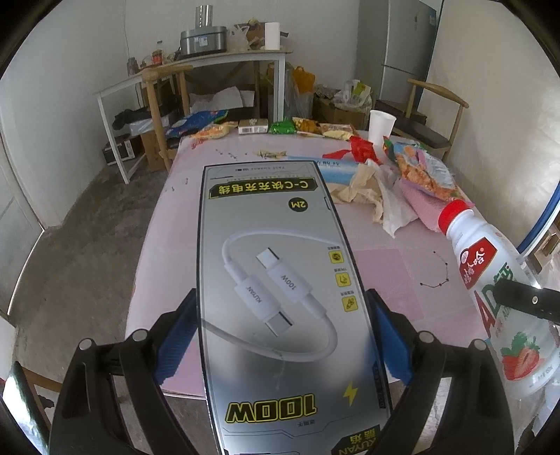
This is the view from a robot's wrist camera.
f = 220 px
Check which of the surface at (393, 74) and the surface at (182, 322) is farther from the camera.
surface at (393, 74)

Check which of the surface at (314, 355) and the surface at (113, 165) is farther from the camera.
surface at (113, 165)

Check which of the surface at (254, 117) and the surface at (176, 75) is farther from the camera.
surface at (176, 75)

Distance, the surface at (254, 117) to the surface at (393, 74), in millimeters?
1525

